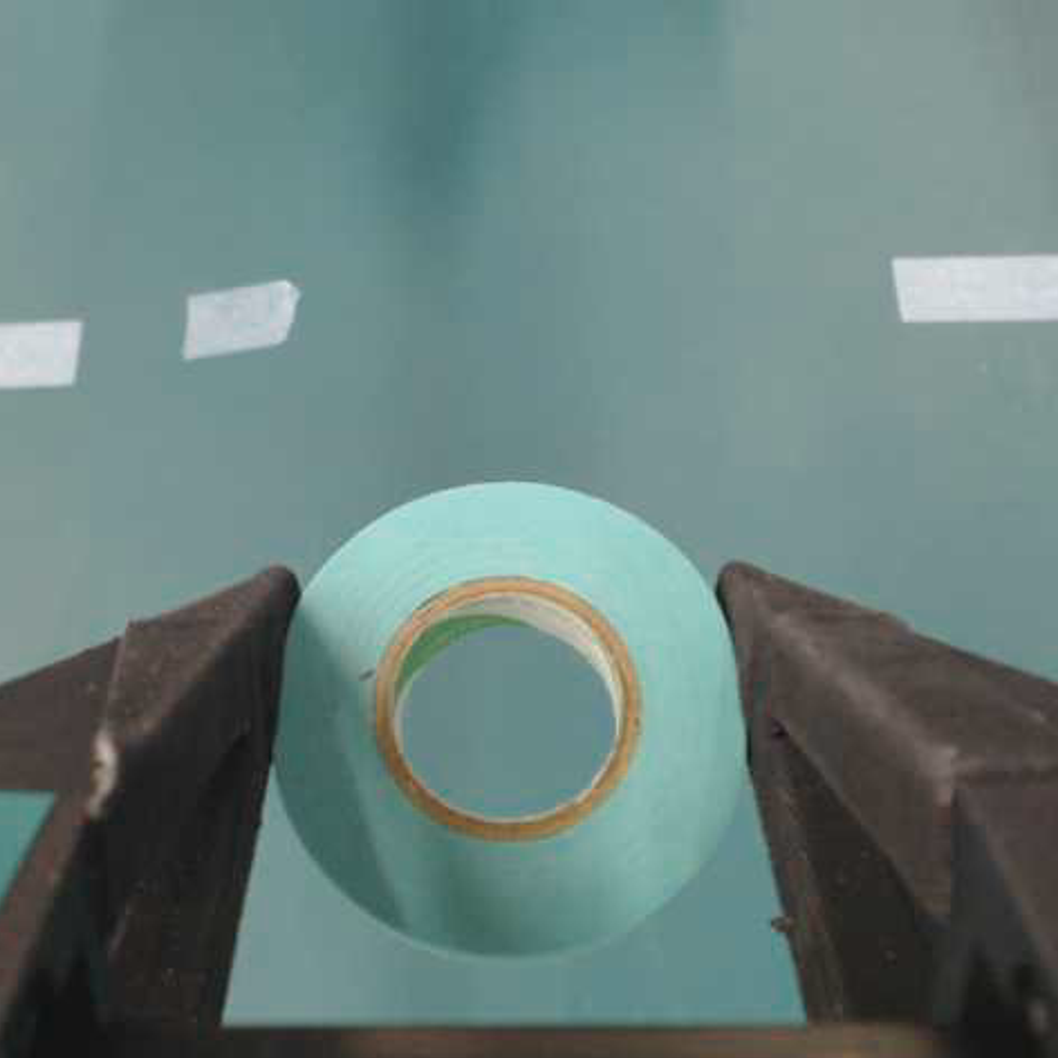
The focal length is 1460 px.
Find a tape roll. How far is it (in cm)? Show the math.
Location: (467, 559)
Edges: (509, 485), (509, 953)
Apparent size = 953 - 485 = 468 px
Real size ~ 5.2 cm
Distance = focal length * real size / apparent size = 1460 * 5.2 / 468 = 16.2 cm
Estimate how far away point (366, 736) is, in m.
0.157
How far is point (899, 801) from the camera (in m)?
0.105
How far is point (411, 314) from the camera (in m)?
0.343
